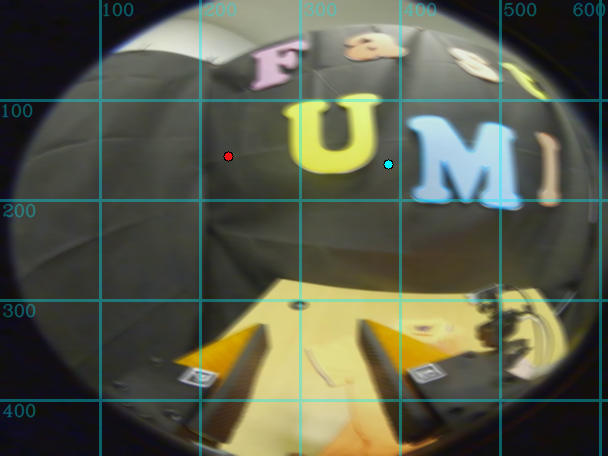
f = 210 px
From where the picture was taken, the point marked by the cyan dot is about 0.62 meters away.
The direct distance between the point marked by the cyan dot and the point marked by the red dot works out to 0.70 meters.
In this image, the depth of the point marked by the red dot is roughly 0.86 meters.
